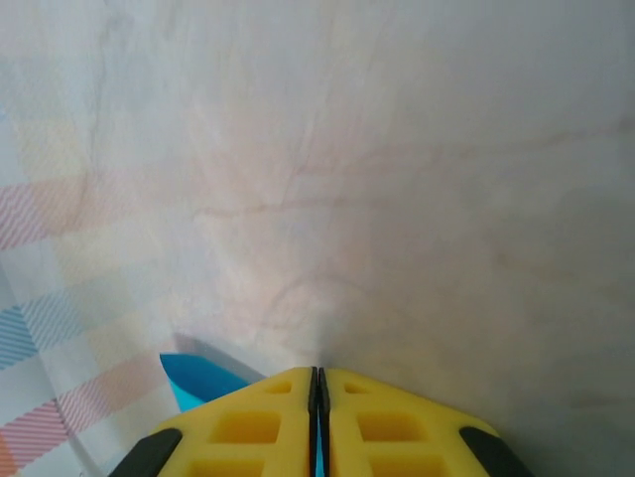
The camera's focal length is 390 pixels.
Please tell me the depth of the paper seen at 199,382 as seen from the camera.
12.9 cm
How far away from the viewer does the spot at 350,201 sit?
7.1 cm
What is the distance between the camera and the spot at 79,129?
15.3 cm
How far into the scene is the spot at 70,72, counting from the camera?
14.1 cm
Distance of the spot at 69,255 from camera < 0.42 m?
yep
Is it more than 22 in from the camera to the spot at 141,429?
nope
